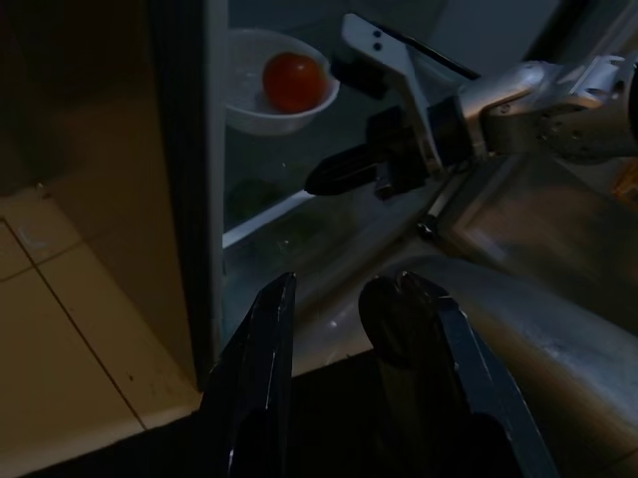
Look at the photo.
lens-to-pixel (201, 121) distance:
21.6 cm
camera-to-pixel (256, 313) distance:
8.9 cm
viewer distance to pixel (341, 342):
64.1 cm
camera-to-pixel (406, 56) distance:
27.7 cm
